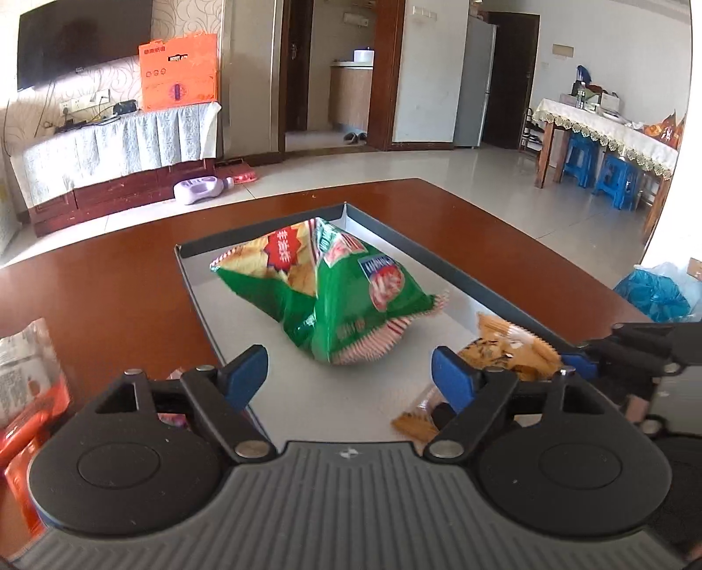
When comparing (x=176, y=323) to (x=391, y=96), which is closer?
(x=176, y=323)

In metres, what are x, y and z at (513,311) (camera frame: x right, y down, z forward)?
(0.109, 0.024, 0.201)

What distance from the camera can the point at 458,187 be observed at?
205.6 cm

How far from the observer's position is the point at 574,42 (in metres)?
2.62

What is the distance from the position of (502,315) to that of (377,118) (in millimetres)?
2784

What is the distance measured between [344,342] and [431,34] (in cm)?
307.8

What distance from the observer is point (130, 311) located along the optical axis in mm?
231

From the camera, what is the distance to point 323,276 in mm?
182

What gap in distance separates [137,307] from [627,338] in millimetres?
345

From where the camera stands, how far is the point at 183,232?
1.154 feet

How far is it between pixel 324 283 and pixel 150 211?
165.8 centimetres

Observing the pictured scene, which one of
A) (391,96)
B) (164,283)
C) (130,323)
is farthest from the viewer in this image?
(391,96)

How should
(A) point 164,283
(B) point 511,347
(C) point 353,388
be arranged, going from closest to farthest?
(B) point 511,347 < (C) point 353,388 < (A) point 164,283

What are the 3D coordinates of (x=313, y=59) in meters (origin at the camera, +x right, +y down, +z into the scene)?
(-0.405, -2.330, 2.994)

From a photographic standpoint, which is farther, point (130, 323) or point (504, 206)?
point (504, 206)

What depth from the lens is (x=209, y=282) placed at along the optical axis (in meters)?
0.26

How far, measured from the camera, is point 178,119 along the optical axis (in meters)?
1.34

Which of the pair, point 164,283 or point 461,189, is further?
point 461,189

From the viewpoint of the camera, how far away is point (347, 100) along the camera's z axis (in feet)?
10.05

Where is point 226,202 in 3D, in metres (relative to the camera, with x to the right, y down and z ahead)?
(-0.623, -0.363, 1.542)

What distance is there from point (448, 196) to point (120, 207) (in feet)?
5.53

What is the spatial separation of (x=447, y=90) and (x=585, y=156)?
164.7cm

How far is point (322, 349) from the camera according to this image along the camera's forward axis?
0.519 ft
